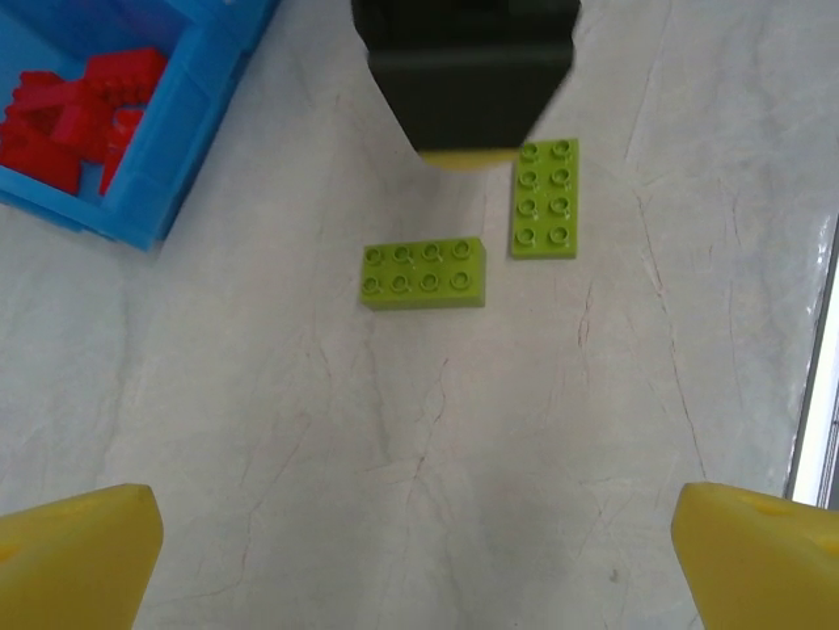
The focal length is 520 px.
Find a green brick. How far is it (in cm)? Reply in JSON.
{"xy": [426, 274], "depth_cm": 25.9}
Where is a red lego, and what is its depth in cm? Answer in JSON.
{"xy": [123, 78], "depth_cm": 36.7}
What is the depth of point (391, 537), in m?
0.252
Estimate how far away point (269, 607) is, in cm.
26.3
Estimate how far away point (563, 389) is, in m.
0.244
